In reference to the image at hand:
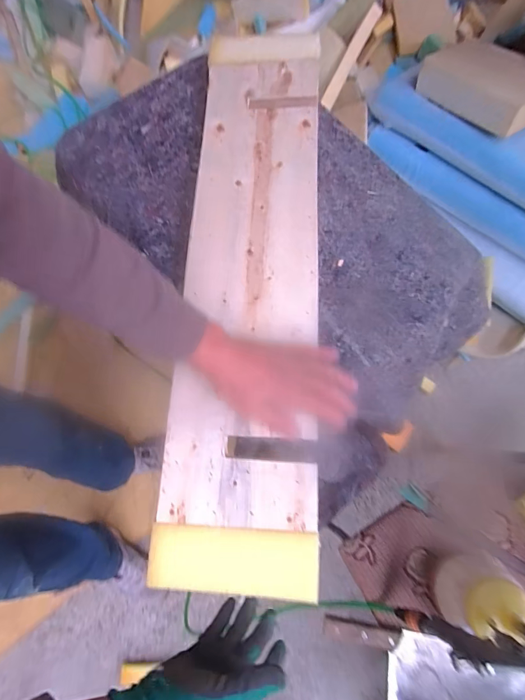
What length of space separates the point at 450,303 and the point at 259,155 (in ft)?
1.285

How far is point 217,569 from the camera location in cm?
41.8

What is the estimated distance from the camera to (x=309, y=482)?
43.3 cm

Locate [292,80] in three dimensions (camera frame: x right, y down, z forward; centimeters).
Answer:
(5.4, -48.4, 62.7)

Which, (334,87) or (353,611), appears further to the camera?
(334,87)

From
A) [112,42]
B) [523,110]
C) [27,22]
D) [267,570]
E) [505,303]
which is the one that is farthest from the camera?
[27,22]

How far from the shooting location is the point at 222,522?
0.430 m

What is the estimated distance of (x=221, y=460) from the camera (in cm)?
44.8

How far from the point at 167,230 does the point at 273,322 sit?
0.259 meters

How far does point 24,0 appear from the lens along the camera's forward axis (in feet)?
5.924

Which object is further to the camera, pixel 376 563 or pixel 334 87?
pixel 334 87

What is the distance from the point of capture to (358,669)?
895 mm

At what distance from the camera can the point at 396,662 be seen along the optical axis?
0.551m

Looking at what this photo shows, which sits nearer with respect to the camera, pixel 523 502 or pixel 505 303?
pixel 523 502

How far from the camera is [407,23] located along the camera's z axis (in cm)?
122.7

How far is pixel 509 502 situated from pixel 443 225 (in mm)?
496

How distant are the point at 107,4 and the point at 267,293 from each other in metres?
2.150

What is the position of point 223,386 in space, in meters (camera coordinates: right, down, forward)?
(-0.044, 0.041, 0.394)

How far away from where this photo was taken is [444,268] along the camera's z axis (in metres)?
0.532

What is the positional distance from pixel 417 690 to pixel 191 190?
0.886m

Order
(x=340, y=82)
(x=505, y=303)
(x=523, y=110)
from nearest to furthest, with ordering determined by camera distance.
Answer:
(x=523, y=110), (x=505, y=303), (x=340, y=82)

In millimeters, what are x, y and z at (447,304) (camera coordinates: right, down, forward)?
(276, -67, 520)

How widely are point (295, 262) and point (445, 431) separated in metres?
0.817
